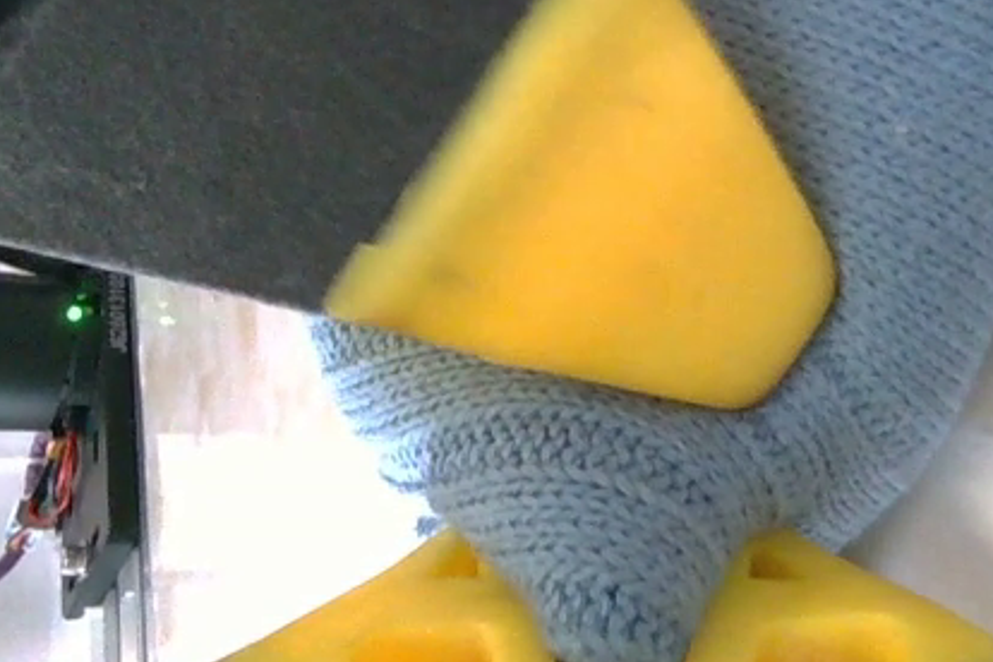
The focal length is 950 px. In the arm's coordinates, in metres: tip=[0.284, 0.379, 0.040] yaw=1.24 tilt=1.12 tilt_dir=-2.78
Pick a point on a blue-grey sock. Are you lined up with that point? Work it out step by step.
Blue-grey sock: pixel (898, 17)
Spot straight below the gripper: (760, 570)
Offset right in the image ≈ 0.040 m
Offset up in the image ≈ 0.046 m
Image right, in the arm's axes = (cos(yaw), sin(yaw)) = (cos(1.24), sin(1.24)) = (0.325, 0.946)
Image up, in the arm's axes = (-sin(yaw), cos(yaw)) = (-0.946, 0.325)
Move = offset right × image right + offset up × image up = 0.040 × (0.325, 0.946) + 0.046 × (-0.946, 0.325) = (-0.031, 0.053) m
Target = tip + move = (0.284, 0.379) + (-0.031, 0.053) = (0.253, 0.432) m
Distance to move = √((-0.031)² + 0.053²) = 0.061 m
Lined up (within 0.02 m)? 0.061 ≥ 0.02, so no
